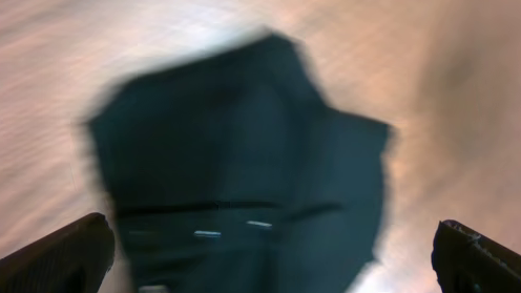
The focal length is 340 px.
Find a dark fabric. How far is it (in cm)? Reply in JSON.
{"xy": [233, 159], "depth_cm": 27.8}
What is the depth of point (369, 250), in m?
0.308
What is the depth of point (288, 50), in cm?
28.6
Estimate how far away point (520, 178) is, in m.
0.343
